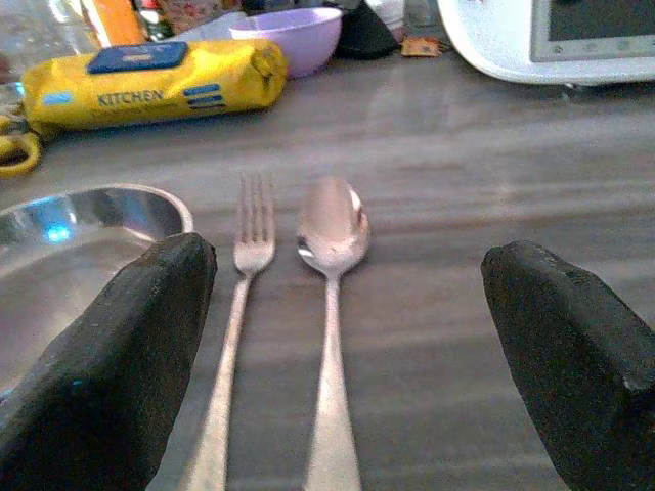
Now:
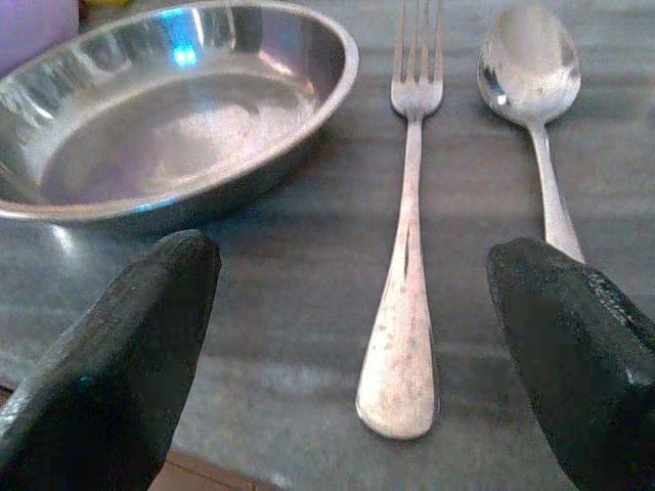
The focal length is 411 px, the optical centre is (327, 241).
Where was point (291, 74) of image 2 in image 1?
[148, 239]
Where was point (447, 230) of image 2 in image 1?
[255, 376]
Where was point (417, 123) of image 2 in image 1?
[247, 280]
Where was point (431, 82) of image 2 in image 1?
[265, 240]
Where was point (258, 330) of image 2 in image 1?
out of view
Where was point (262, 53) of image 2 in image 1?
[125, 225]
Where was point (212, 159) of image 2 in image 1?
hidden
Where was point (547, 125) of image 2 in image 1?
[344, 274]
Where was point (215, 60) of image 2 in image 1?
[88, 232]
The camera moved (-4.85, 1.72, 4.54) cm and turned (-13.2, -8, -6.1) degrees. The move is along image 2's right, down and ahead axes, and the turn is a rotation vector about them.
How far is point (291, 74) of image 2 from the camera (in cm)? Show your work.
In image 1: (148, 239)
Lens distortion: small
Without the rotation = (148, 239) rotated by (13.2, 8, 6.1) degrees = (214, 129)
Parallax in x = 214 − 291 = -77 px
Pixels from centre = 214 − 327 = -113 px
Depth = (focal length × move right − pixels from centre × move ahead) / parallax = (411 × (-4.85) − (-113) × 4.54) / (-77) = (-1993.35 − (-513.02)) / (-77) = -1480.33 / (-77) = 19.2 cm
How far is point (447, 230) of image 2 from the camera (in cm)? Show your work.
In image 1: (255, 376)
Lens distortion: small
Without the rotation = (255, 376) rotated by (13.2, 8, 6.1) degrees = (307, 271)
Parallax in x = 307 − 447 = -140 px
Pixels from centre = 307 − 327 = -20 px
Depth = (focal length × move right − pixels from centre × move ahead) / parallax = (411 × (-4.85) − (-20) × 4.54) / (-140) = (-1993.35 − (-90.8)) / (-140) = -1902.55 / (-140) = 13.6 cm
